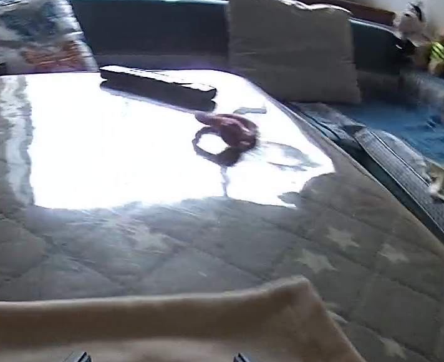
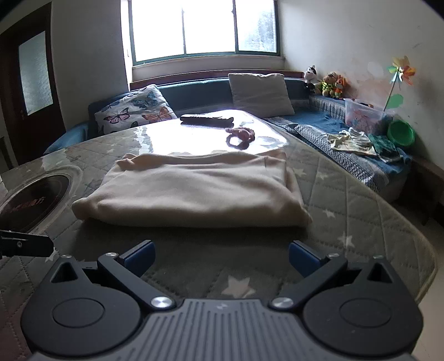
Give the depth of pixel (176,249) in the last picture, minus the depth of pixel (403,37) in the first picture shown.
-195.6 cm
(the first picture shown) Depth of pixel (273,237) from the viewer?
about 29.2 cm
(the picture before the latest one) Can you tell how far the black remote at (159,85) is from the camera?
about 55.4 cm
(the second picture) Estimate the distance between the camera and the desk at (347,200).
about 23.5 cm
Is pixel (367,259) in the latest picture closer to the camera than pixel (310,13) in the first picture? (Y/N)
Y
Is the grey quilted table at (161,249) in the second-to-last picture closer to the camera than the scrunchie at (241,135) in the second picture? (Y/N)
Y
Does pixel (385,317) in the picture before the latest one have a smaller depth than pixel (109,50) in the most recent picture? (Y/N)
Y
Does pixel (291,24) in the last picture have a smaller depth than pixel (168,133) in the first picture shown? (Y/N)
N
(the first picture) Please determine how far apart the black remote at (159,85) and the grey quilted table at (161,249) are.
about 33.2 cm
